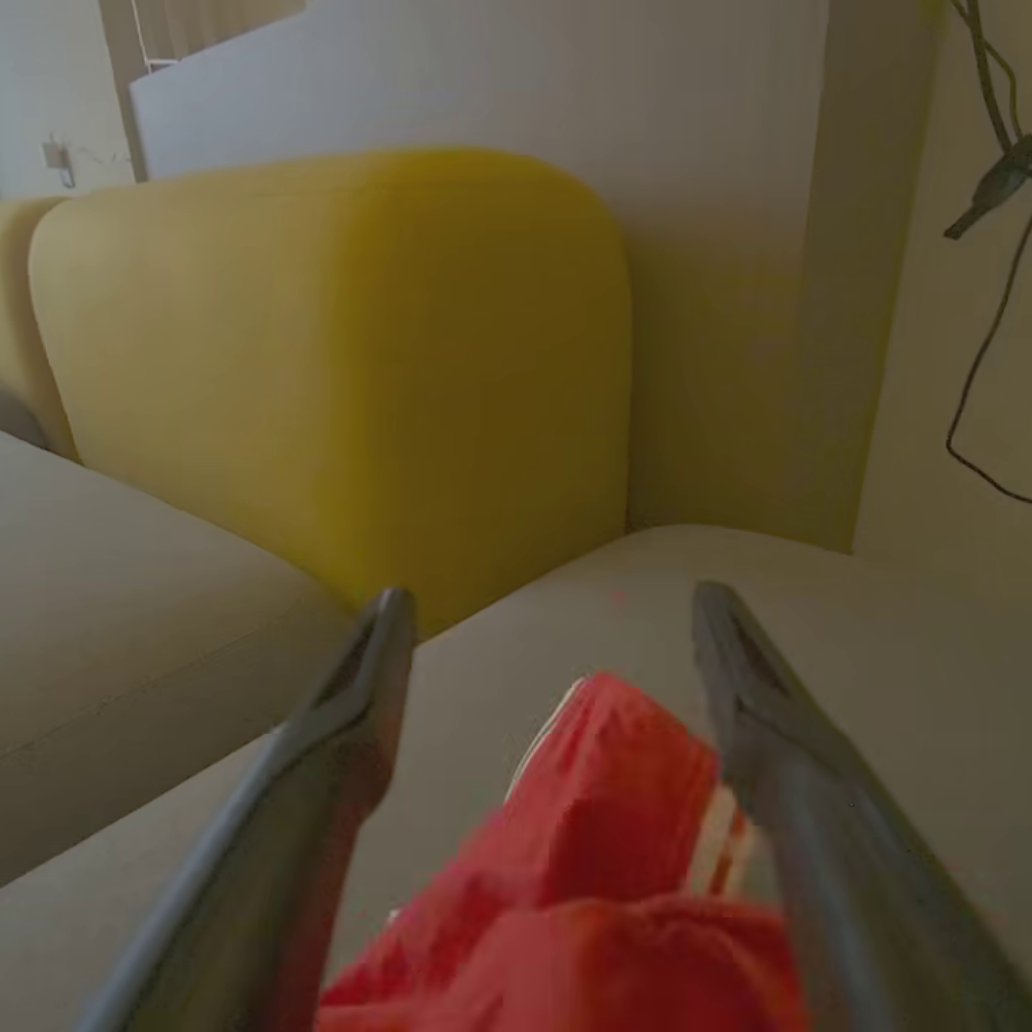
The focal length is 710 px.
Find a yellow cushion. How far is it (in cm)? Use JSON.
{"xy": [336, 324], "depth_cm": 55.7}
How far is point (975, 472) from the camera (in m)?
0.730
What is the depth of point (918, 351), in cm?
74.3
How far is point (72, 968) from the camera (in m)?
0.255
